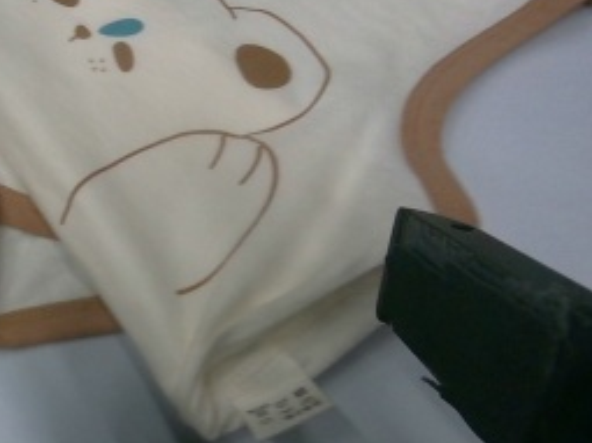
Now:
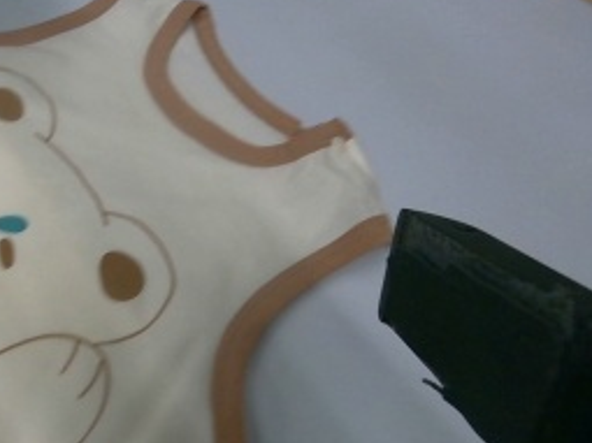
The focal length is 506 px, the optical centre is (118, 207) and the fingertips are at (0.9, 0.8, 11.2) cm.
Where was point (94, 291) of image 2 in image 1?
[233, 84]
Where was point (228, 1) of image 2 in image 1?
out of view
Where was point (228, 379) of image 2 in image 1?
[422, 145]
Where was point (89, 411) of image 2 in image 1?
[258, 192]
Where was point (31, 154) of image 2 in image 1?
out of view
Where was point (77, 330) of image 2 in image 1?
[221, 124]
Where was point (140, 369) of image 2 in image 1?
[307, 153]
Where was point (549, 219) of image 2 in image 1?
out of view
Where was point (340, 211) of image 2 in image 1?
out of view
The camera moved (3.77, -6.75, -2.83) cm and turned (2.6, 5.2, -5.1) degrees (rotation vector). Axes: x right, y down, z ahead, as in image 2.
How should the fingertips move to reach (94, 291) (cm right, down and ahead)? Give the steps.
Match in image 1: (233, 84)
Lens distortion: small
Without the rotation = (233, 84) rotated by (-2.6, -5.2, 5.1) degrees = (194, 118)
Shift in y = 118 - 291 = -173 px
Pixels from centre = 118 - 207 = -89 px
Depth = (focal length * move down - pixels from centre * move ahead) / shift = (506 * (-6.75) - (-89) * (-2.83)) / (-173) = (-3415.5 - 251.87) / (-173) = -3667.37 / (-173) = 21.2 cm
Right of the camera = (x - centre x) * depth / focal length = (94 - 118) * 21.2 / 506 = -1.0 cm
Down from the camera = (y - centre y) * depth / focal length = (291 - 207) * 21.2 / 506 = 3.5 cm
From the fingertips = (right, down, depth) - fingertips = (-1.0, 3.5, 21.2) - (0.9, 0.8, 11.2) = (-1.9, 2.7, 10.0) cm
Between the fingers? no
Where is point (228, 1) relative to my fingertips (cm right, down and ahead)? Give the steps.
Match in image 1: out of view, so can't triangulate
Depth by eye ~ 30.7 cm
Right of the camera = (x - centre x) * depth / focal length = (228 - 118) * 30.7 / 506 = 6.7 cm
Down from the camera = (y - centre y) * depth / focal length = (1 - 207) * 30.7 / 506 = -12.5 cm
From the fingertips = (right, down, depth) - fingertips = (6.7, -12.5, 30.7) - (0.9, 0.8, 11.2) = (5.8, -13.3, 19.5) cm
Between the fingers? no
